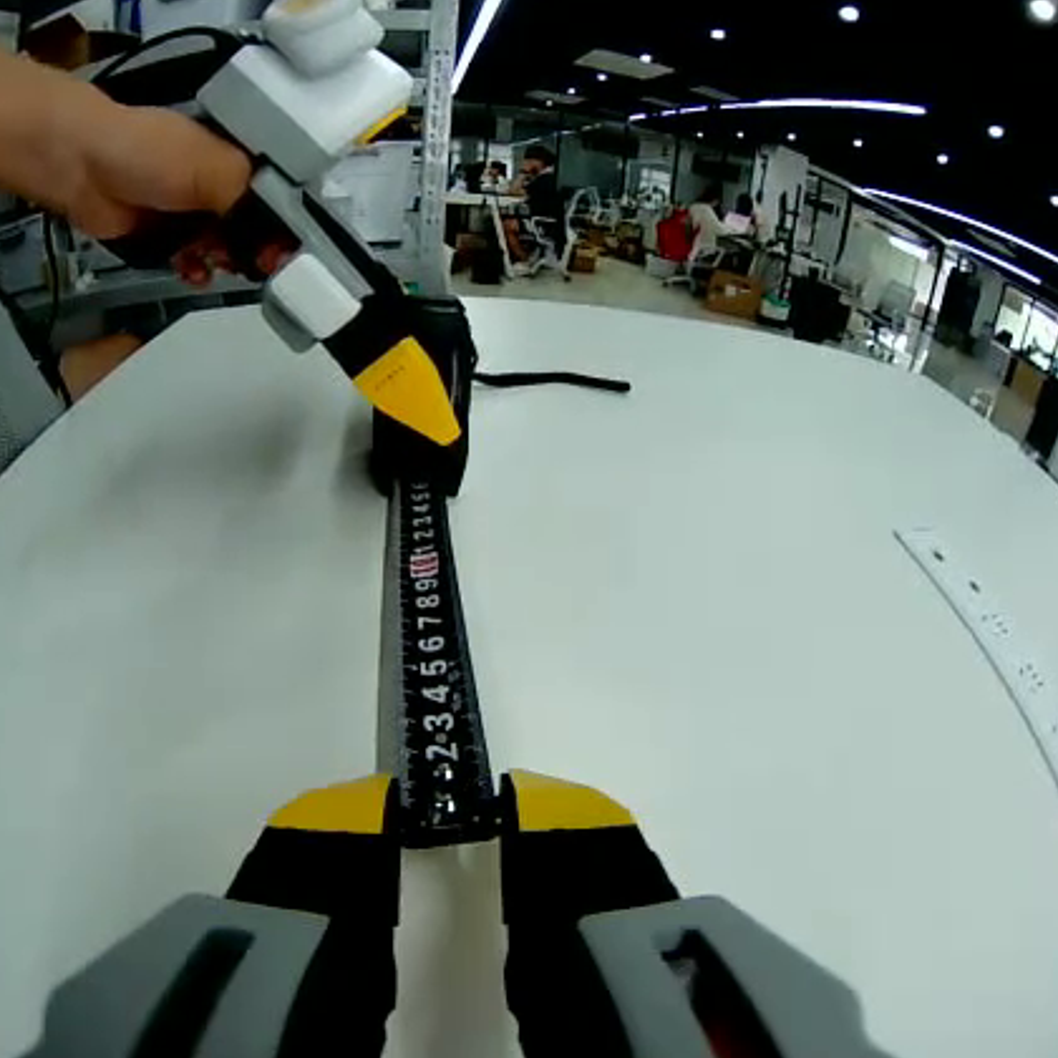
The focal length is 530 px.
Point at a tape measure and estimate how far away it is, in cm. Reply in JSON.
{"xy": [444, 777], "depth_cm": 11.7}
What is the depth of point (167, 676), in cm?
15.9
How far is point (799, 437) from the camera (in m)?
0.341
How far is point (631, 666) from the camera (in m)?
0.175
